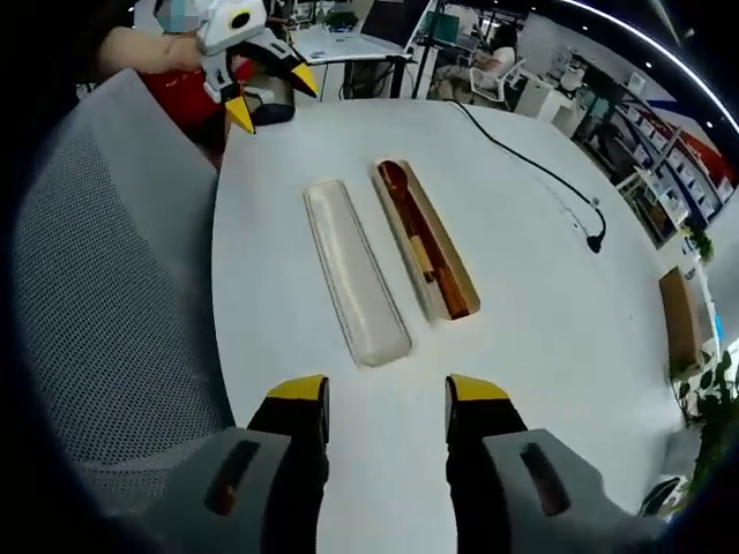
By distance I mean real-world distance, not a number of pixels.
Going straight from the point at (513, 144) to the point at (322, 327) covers 0.597 m.
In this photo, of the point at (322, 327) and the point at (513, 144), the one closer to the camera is the point at (322, 327).
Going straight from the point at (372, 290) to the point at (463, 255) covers 0.120 m.
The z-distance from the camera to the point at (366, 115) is 0.443 m.
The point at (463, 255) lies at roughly 0.283 m from the camera.
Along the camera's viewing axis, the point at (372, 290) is 0.246 m out.
